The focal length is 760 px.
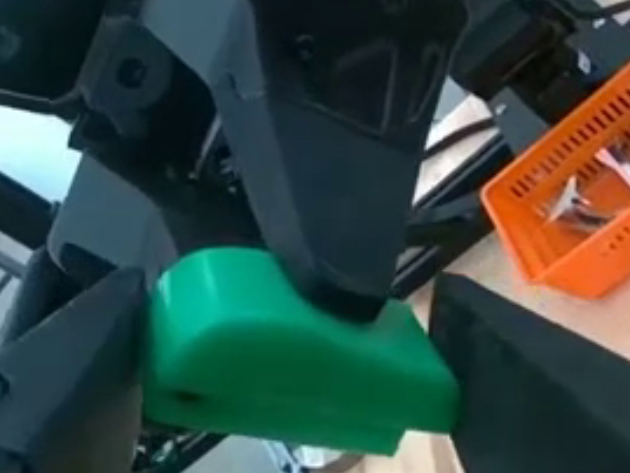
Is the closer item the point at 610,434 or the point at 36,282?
the point at 610,434

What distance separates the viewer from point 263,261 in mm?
101

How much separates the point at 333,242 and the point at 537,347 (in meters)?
0.03

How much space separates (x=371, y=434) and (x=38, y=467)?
0.164 feet

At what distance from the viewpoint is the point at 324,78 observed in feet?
0.42

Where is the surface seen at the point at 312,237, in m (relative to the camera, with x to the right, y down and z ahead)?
(-0.001, 0.000, 0.098)

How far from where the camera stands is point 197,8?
129mm

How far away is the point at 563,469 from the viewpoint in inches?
3.05

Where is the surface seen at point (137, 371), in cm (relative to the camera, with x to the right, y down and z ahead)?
(-2.3, 1.7, 9.5)

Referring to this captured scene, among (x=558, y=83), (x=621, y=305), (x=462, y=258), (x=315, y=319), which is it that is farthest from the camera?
(x=462, y=258)

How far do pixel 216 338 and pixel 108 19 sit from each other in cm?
10.1

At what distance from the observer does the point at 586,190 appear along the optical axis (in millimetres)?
586

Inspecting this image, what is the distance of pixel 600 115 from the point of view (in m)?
0.57

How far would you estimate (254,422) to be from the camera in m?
0.10

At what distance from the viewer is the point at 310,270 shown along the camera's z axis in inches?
3.72

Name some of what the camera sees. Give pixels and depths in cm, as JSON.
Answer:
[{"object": "green stapler", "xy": [286, 350], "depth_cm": 9.2}]

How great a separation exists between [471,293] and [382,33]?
5.9 centimetres

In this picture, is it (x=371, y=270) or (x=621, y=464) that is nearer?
(x=621, y=464)
